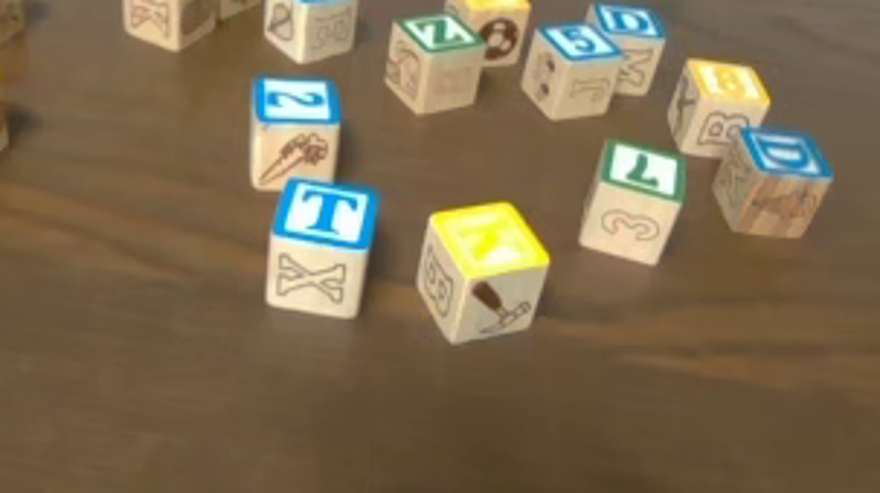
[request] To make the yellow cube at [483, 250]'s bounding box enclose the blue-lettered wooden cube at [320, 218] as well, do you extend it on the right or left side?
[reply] left
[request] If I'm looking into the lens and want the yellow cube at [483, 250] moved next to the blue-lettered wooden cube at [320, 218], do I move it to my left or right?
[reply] right
